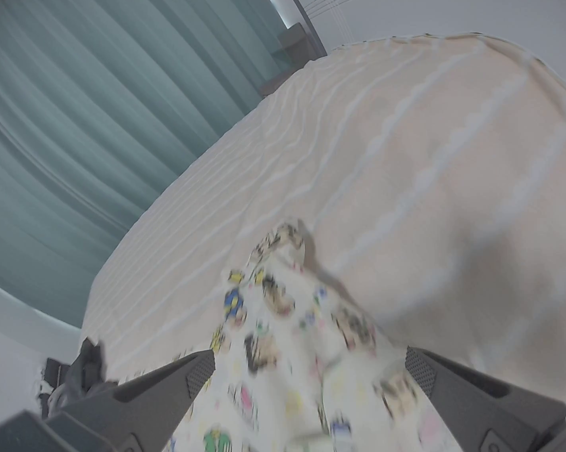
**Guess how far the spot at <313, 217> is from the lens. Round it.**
~27 centimetres

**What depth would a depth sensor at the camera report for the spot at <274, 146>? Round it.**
~48 centimetres

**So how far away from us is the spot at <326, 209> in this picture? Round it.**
~26 centimetres

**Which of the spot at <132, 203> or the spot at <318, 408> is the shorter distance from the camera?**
the spot at <318, 408>

